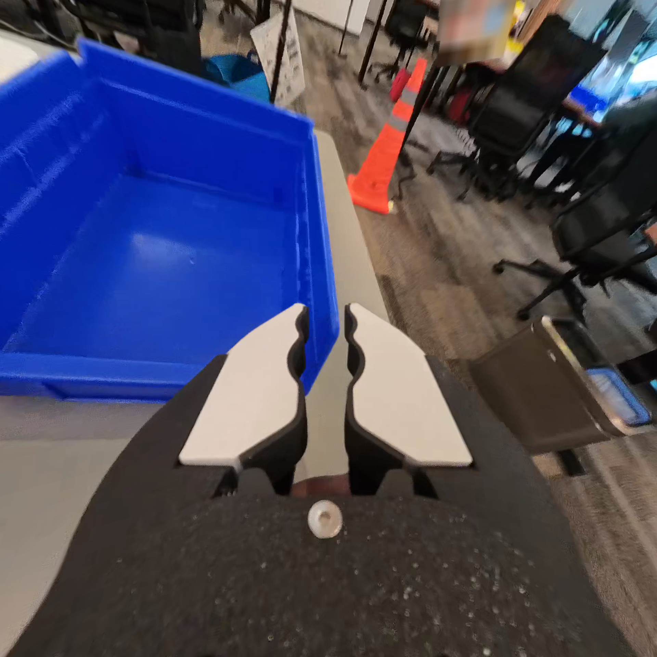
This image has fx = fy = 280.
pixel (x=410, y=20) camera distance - 11 feet
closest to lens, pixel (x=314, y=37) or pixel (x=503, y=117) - pixel (x=503, y=117)
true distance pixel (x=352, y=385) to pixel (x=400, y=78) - 15 feet
